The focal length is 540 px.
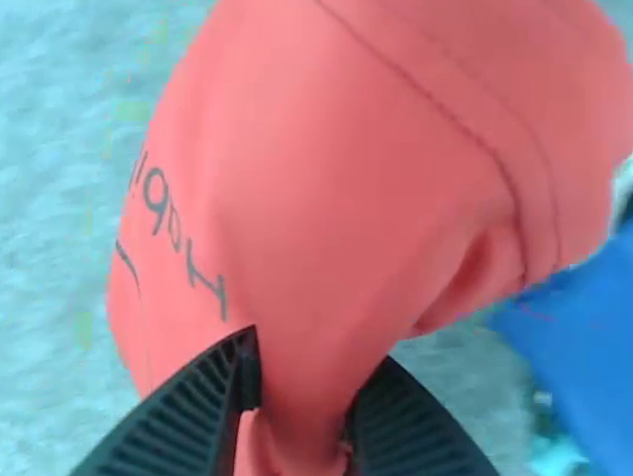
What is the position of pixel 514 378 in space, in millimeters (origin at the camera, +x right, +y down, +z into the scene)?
(96, 68, 257)

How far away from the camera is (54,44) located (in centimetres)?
26.6

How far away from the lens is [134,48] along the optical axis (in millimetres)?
263

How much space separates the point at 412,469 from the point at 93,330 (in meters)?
0.222

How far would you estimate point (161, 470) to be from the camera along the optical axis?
86mm

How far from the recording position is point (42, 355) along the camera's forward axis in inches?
10.70

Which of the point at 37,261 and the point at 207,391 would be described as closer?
the point at 207,391

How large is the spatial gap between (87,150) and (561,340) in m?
0.230

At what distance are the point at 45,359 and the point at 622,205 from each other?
0.916 feet

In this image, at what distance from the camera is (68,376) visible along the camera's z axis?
27.1 centimetres

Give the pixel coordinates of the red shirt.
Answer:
(380, 172)

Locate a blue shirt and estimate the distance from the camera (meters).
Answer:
(608, 364), 0.206 meters

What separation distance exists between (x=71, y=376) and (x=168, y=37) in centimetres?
17.2

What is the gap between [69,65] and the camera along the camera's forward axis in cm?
26.5

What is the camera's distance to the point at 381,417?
9.8cm

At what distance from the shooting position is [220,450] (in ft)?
0.301

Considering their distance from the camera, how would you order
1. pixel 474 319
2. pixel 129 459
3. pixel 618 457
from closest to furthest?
1. pixel 129 459
2. pixel 618 457
3. pixel 474 319

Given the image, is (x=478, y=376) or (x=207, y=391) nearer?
(x=207, y=391)

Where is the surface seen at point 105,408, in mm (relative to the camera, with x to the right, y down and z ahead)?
(-105, 85, 271)
